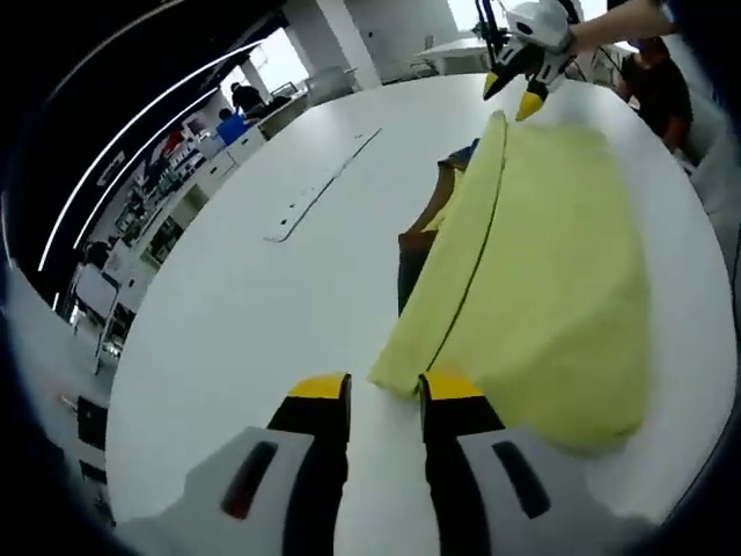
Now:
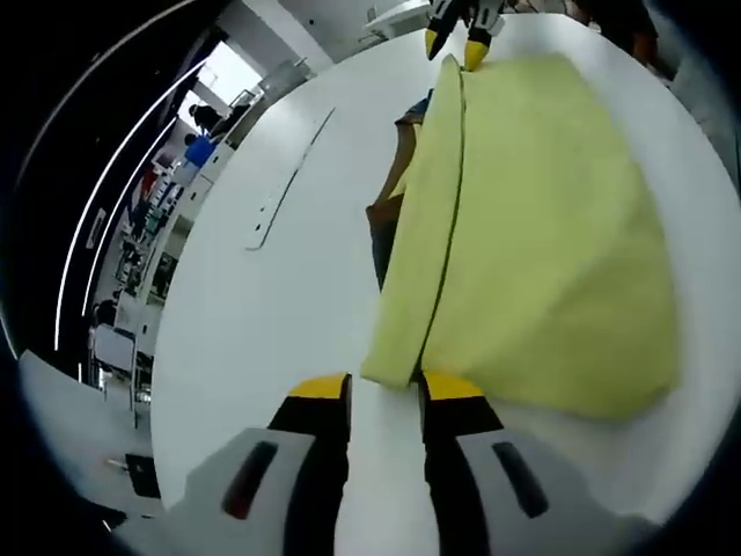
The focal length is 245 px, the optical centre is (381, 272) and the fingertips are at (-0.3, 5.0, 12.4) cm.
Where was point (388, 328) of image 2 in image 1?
[402, 343]
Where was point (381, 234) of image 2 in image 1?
[409, 261]
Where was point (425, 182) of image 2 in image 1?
[458, 224]
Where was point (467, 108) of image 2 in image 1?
[506, 166]
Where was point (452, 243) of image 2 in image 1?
[472, 281]
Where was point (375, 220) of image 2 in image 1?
[406, 247]
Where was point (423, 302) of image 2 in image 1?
[437, 327]
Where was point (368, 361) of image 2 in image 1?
[377, 368]
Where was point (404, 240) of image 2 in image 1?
[431, 271]
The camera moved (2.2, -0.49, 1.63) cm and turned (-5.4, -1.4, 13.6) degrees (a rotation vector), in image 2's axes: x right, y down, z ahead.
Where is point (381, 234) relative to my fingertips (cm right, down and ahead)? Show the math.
In image 1: (409, 261)
Lens distortion: small
Without the rotation = (409, 261) rotated by (5.4, 1.4, -13.6) degrees = (409, 231)
Parallax in x = 409 - 381 = 28 px
Pixels from centre = 409 - 381 = 28 px
Depth = (focal length * move right - pixels from centre * move ahead) / parallax = (245 * 2.2 - 28 * 1.63) / 28 = (539 - 45.64) / 28 = 493.36 / 28 = 17.6 cm
Right of the camera = (x - centre x) * depth / focal length = (381 - 381) * 17.6 / 245 = 0.0 cm
Down from the camera = (y - centre y) * depth / focal length = (234 - 272) * 17.6 / 245 = -2.7 cm
From the fingertips = (right, down, depth) - fingertips = (0.0, -2.7, 17.6) - (-0.3, 5.0, 12.4) = (0.3, -7.7, 5.2) cm
Between the fingers? no
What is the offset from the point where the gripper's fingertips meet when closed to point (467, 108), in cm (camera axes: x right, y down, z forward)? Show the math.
In image 1: (506, 166)
Lens distortion: large, but it has little effect on this depth
Without the rotation = (506, 166) rotated by (5.4, 1.4, -13.6) degrees = (487, 106)
Parallax in x = 487 - 467 = 20 px
Pixels from centre = 487 - 381 = 106 px
Depth = (focal length * move right - pixels from centre * move ahead) / parallax = (245 * 2.2 - 106 * 1.63) / 20 = (539 - 172.78) / 20 = 366.22 / 20 = 18.3 cm
Right of the camera: about 8.1 cm
Down from the camera: about -15.5 cm
From the fingertips = (right, down, depth) - fingertips = (8.1, -15.5, 18.3) - (-0.3, 5.0, 12.4) = (8.4, -20.5, 5.9) cm
Between the fingers? no
